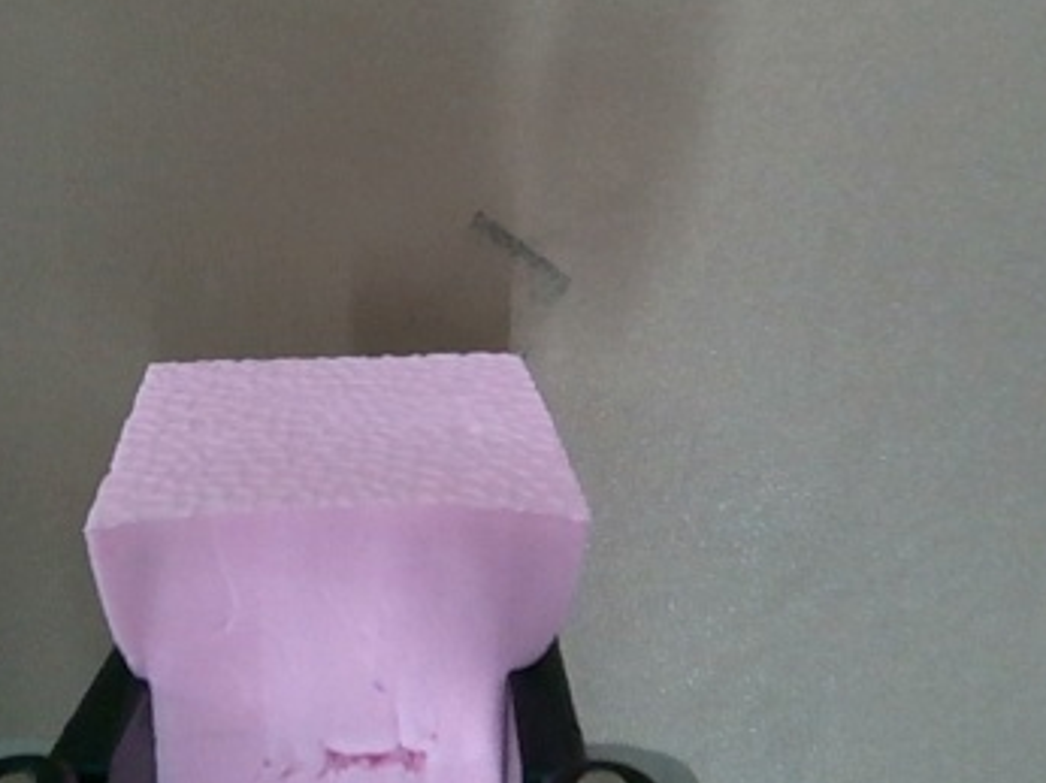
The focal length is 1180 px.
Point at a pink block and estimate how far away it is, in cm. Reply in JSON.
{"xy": [337, 542], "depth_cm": 13.8}
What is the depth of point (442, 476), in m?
0.144
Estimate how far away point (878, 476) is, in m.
0.201
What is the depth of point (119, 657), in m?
0.147
